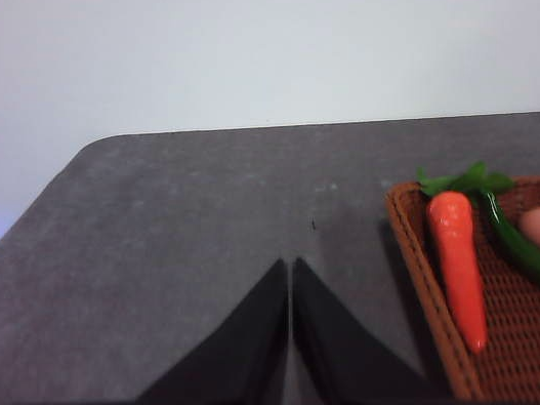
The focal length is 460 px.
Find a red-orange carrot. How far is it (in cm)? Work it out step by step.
Pixel: (450, 207)
Endpoints: (443, 274), (477, 269)
Size in pixels = √((477 − 443)² + (274 − 269)²) = 34 px
Physical size ≈ 2.7 cm
Depth = focal length × physical size / size in pixels = 460 × 2.7 / 34 = 36.5 cm
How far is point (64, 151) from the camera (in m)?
0.779
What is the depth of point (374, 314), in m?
0.393
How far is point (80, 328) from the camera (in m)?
0.398
